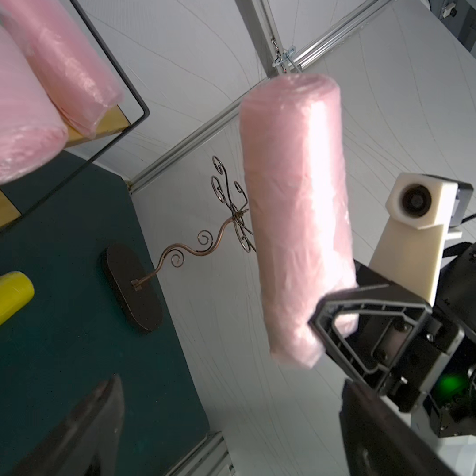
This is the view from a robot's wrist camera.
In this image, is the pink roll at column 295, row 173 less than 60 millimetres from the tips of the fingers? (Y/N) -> N
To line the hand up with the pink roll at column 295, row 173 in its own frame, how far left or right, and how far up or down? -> right by 26 millimetres, up by 51 millimetres
